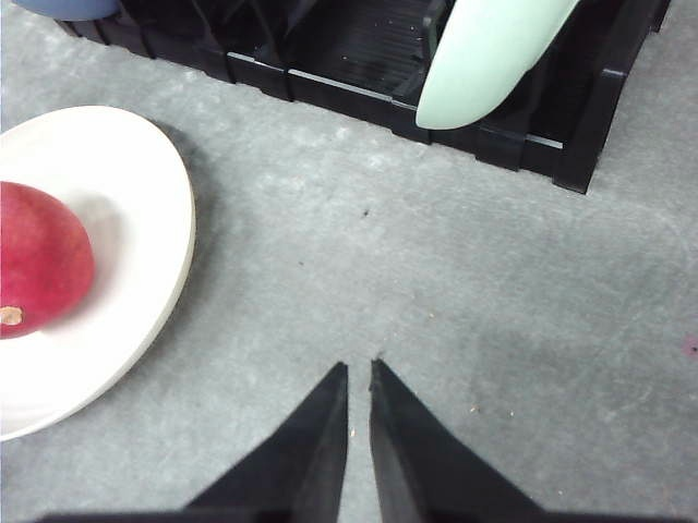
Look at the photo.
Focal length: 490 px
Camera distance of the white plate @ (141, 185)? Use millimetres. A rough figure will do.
305 millimeters.
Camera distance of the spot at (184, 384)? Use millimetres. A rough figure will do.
248 millimeters.
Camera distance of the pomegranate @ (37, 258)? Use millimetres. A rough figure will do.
234 millimeters.
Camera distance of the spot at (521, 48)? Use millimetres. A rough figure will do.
155 millimeters.
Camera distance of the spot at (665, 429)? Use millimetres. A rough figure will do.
193 millimeters.
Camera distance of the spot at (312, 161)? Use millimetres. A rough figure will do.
284 millimeters.
